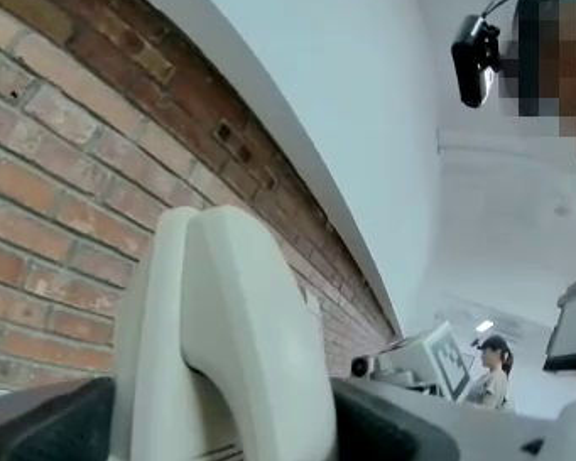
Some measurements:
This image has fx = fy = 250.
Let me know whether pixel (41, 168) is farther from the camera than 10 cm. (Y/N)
Y.
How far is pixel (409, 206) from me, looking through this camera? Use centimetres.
About 135.3 cm.
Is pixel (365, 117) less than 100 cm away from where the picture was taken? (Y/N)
Y.
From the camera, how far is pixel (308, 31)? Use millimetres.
About 456 mm.
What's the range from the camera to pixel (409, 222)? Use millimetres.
About 1430 mm.
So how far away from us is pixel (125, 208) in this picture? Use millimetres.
About 361 mm.
